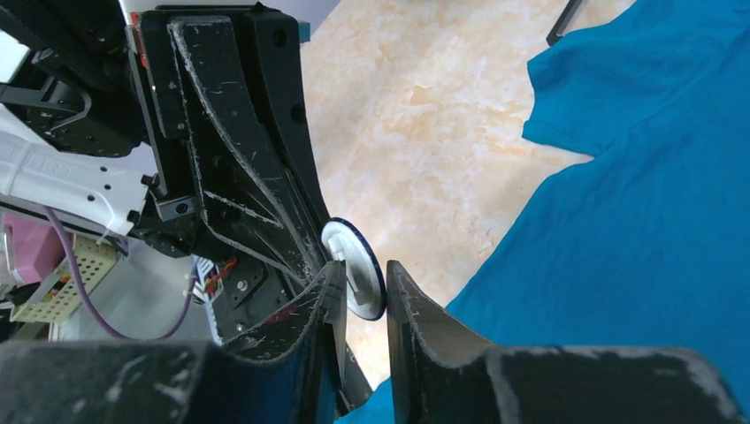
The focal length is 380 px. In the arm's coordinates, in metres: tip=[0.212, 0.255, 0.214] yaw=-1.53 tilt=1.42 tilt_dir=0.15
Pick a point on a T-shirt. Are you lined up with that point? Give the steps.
T-shirt: pixel (616, 268)
Where the gripper would land if it went straight down: (512, 348)
Gap right in the picture ≈ 0.084 m
Gap up in the picture ≈ 0.047 m
Picture right, in the arm's axes = (cos(yaw), sin(yaw)) = (cos(-1.53), sin(-1.53)) = (0.041, -0.999)
Picture up, in the arm's axes = (-sin(yaw), cos(yaw)) = (0.999, 0.041)
Move = gap right × picture right + gap up × picture up = 0.084 × (0.041, -0.999) + 0.047 × (0.999, 0.041) = (0.050, -0.082) m
Target = tip + move = (0.212, 0.255) + (0.050, -0.082) = (0.262, 0.173) m
Length of the move = √(0.050² + (-0.082)²) = 0.096 m
Lined up (within 0.02 m)? 0.096 ≥ 0.02, so no
